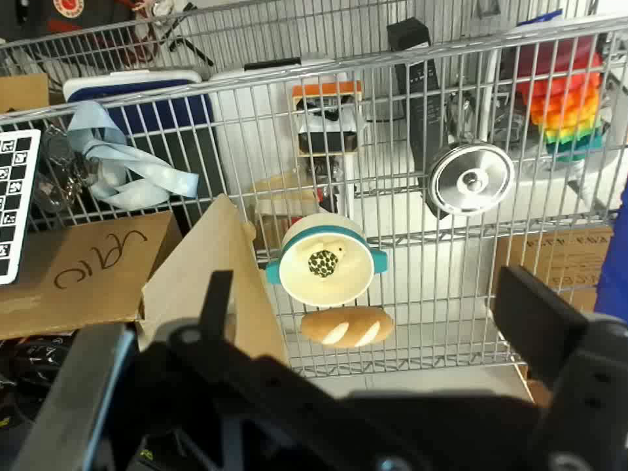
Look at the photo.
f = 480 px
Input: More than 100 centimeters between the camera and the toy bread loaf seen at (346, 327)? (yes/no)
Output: No
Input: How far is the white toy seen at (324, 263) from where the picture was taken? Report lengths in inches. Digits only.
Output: 27.0
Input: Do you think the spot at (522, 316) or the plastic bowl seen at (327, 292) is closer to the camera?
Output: spot at (522, 316)
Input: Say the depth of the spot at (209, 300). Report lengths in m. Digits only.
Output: 0.133
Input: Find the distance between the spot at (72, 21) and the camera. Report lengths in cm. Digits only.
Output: 106.9
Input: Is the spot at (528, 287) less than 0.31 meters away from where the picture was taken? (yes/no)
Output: Yes
